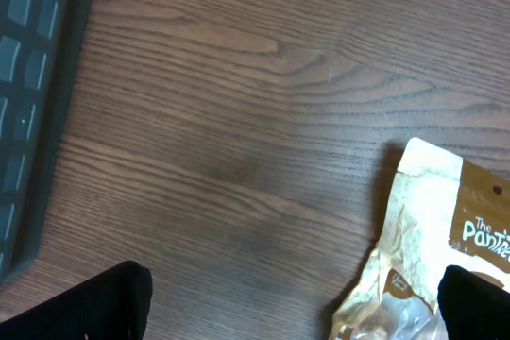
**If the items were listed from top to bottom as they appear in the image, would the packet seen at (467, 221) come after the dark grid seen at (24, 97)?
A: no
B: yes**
B

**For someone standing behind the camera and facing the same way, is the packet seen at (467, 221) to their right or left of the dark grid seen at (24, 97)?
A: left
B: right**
B

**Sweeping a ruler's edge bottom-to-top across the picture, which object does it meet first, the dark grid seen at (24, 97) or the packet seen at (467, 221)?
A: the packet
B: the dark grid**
A

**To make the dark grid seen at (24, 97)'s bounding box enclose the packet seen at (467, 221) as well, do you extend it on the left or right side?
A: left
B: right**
B

